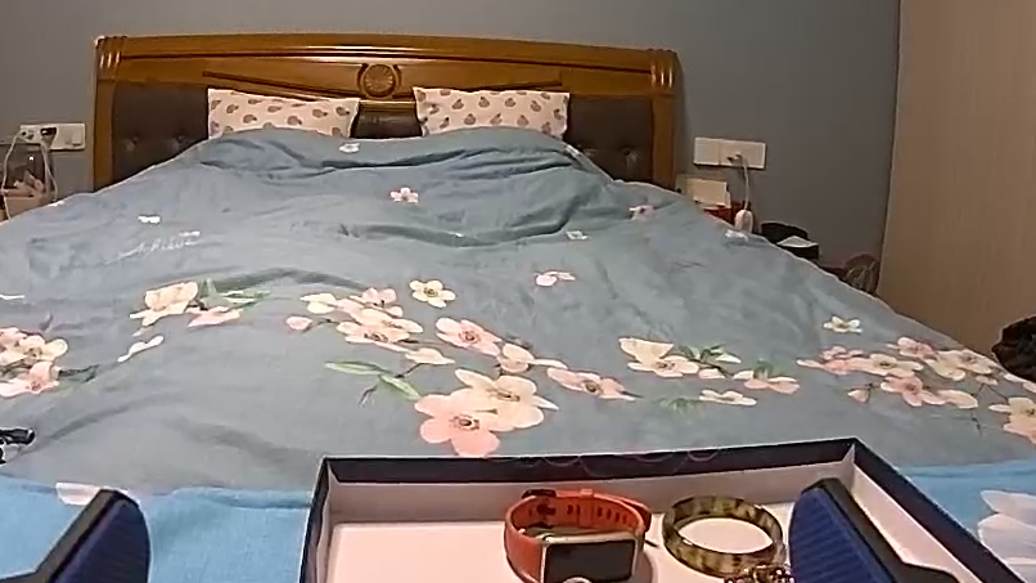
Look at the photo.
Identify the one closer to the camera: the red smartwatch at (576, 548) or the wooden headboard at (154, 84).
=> The red smartwatch is in front.
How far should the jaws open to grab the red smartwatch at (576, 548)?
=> I'd say 0.06 m.
